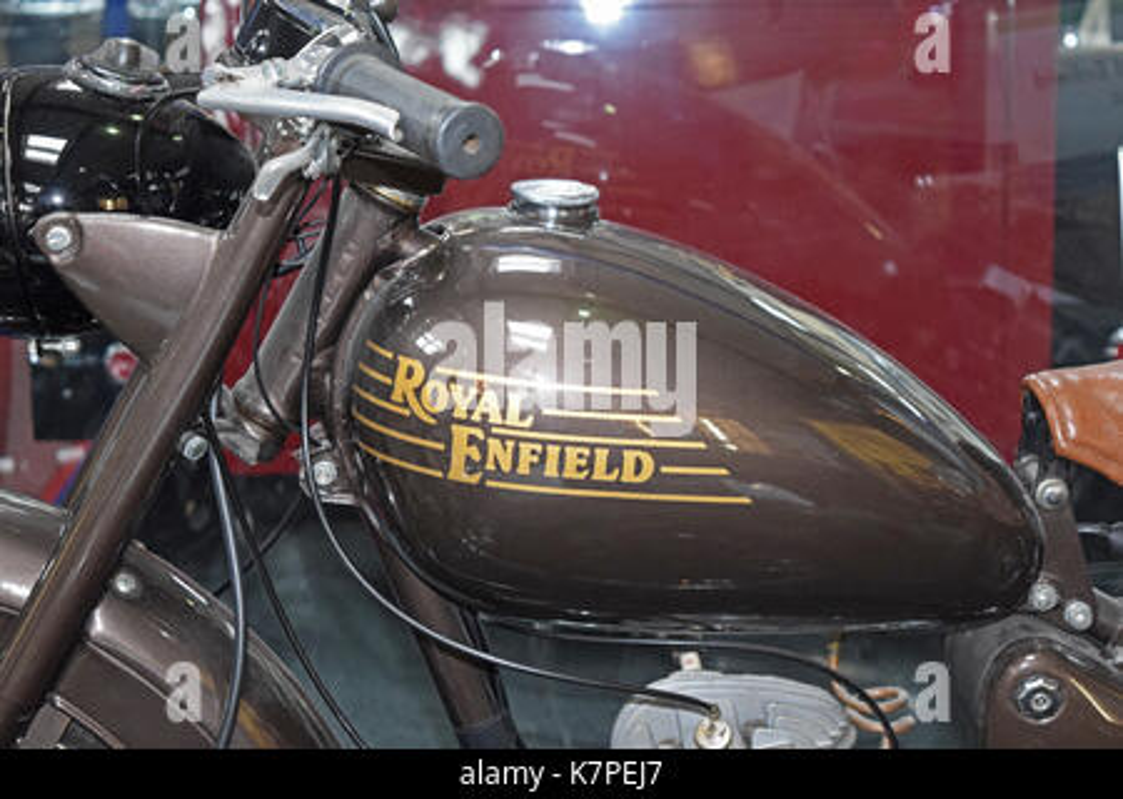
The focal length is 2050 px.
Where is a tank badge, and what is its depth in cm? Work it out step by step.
Position in the image: (517, 443)
Opposite edges: (353, 398), (747, 498)
Size in pixels = √((747 − 353)² + (498 − 398)²) = 406 px
Actual size ≈ 26.4 cm
Depth = focal length × actual size ÷ size in pixels = 2050 × 26.4 ÷ 406 = 133.3 cm
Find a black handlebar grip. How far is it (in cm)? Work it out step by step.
Position in the image: (420, 113)
Opposite edges: (330, 58), (497, 161)
Size in pixels = √((497 − 330)² + (161 − 58)²) = 196 px
Actual size ≈ 11.3 cm
Depth = focal length × actual size ÷ size in pixels = 2050 × 11.3 ÷ 196 = 118.2 cm
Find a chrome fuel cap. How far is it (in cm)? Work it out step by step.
Position in the image: (557, 203)
Opposite edges: (512, 196), (597, 208)
Size in pixels = √((597 − 512)² + (208 − 196)²) = 86 px
Actual size ≈ 5.9 cm
Depth = focal length × actual size ÷ size in pixels = 2050 × 5.9 ÷ 86 = 140.6 cm
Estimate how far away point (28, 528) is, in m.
1.441
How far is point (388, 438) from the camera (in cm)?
135.9
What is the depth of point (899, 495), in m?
1.356
